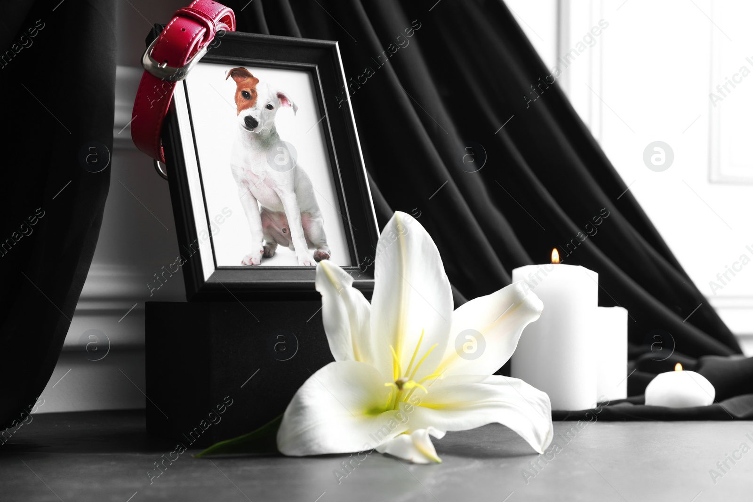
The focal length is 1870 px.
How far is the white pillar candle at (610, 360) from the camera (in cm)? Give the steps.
Edge pixels: (612, 307), (612, 400)
Real size ≈ 7.0 cm
Size in the image = 400 - 307 = 93 px
Depth = focal length × real size / size in the image = 1870 × 7.0 / 93 = 140.8 cm
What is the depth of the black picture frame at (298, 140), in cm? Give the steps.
Edge pixels: (270, 35), (270, 298)
Real size ≈ 18.1 cm
Size in the image = 298 - 35 = 263 px
Depth = focal length × real size / size in the image = 1870 × 18.1 / 263 = 128.7 cm
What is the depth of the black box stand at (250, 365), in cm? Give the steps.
Edge pixels: (145, 360), (333, 360)
Real size ≈ 12.3 cm
Size in the image = 333 - 145 = 188 px
Depth = focal length × real size / size in the image = 1870 × 12.3 / 188 = 122.3 cm
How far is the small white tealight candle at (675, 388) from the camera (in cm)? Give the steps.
Edge pixels: (645, 389), (715, 390)
Real size ≈ 5.1 cm
Size in the image = √((715 - 645)² + (390 - 389)²) = 70 px
Depth = focal length × real size / size in the image = 1870 × 5.1 / 70 = 136.2 cm
